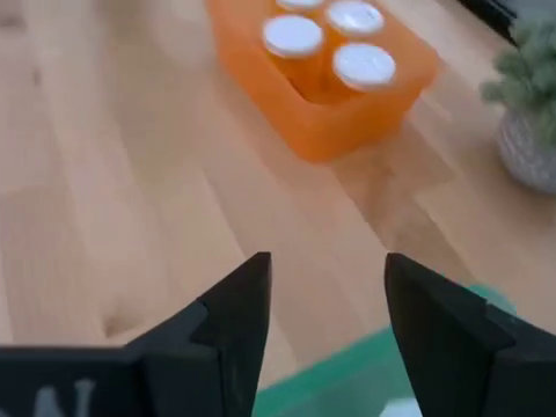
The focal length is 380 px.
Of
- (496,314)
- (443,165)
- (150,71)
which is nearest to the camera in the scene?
(496,314)

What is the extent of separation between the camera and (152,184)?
290 millimetres

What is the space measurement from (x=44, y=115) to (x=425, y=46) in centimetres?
32.1

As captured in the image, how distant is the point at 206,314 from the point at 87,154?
278mm

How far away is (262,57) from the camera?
284mm

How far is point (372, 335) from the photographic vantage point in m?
0.234

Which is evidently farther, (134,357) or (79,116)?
(79,116)

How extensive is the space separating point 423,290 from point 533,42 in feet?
0.853

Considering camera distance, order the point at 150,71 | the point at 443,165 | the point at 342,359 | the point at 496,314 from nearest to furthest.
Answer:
the point at 496,314, the point at 342,359, the point at 443,165, the point at 150,71

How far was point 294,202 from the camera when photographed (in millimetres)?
288

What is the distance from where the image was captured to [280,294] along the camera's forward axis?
24.7cm

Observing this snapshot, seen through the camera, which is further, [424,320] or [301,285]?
[301,285]

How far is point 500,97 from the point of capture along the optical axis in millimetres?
265

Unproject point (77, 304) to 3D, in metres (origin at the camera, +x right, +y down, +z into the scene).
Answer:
(-0.125, 0.060, 0.238)

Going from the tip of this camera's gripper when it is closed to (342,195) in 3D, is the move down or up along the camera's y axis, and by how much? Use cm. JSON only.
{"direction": "up", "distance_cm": 2.9}

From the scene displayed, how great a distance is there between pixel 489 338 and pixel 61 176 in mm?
308

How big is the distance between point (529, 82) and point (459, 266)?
0.137 m

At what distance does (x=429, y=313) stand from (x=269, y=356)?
16.8cm

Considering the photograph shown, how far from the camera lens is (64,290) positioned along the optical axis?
0.796ft

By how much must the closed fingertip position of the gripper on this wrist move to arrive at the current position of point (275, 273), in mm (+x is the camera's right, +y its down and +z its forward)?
(-17, 26, 146)

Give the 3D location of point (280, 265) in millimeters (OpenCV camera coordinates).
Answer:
(2, 39, 259)

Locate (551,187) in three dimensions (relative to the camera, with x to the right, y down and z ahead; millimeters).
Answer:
(217, -17, 286)

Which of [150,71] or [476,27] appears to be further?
[476,27]

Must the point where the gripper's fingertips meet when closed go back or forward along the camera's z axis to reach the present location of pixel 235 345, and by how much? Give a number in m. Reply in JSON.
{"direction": "back", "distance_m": 0.040}

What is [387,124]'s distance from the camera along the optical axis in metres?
0.315

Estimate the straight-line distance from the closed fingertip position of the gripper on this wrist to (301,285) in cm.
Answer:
14.6

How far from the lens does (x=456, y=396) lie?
0.066 m
